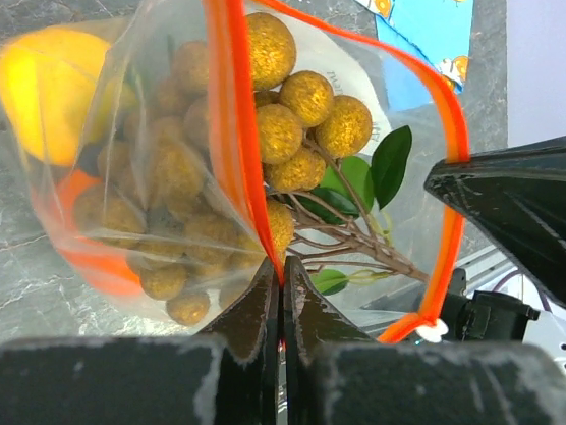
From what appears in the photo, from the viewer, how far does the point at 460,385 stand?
0.102 feet

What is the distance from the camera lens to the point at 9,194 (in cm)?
26.4

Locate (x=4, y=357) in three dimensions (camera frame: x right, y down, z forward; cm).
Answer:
(-2.4, 1.2, 3.4)

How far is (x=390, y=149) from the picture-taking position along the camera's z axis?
0.643 ft

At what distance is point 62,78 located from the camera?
0.248 m

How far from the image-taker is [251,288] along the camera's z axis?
10.7 centimetres

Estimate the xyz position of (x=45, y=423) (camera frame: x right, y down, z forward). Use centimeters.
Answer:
(-1.8, 1.6, 3.0)

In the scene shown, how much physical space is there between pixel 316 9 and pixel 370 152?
269mm

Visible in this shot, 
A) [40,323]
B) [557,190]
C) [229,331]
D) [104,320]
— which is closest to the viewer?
[229,331]

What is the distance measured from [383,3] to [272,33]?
0.368m

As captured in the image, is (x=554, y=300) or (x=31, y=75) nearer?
(x=554, y=300)

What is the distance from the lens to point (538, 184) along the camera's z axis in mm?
148

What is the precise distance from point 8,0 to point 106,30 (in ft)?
0.189

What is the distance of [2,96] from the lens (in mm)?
250

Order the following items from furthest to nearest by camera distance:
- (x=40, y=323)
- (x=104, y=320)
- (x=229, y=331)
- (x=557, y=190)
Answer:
1. (x=104, y=320)
2. (x=40, y=323)
3. (x=557, y=190)
4. (x=229, y=331)

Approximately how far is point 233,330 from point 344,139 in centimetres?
11.3

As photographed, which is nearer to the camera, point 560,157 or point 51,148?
point 560,157

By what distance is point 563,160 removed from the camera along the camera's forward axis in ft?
0.468

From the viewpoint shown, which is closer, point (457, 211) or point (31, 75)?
point (457, 211)

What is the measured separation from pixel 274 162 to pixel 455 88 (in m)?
0.490

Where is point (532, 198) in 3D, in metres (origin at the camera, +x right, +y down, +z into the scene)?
(0.098, -0.006, 0.153)

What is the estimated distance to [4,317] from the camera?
26.8 centimetres

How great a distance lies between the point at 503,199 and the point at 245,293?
0.120 meters
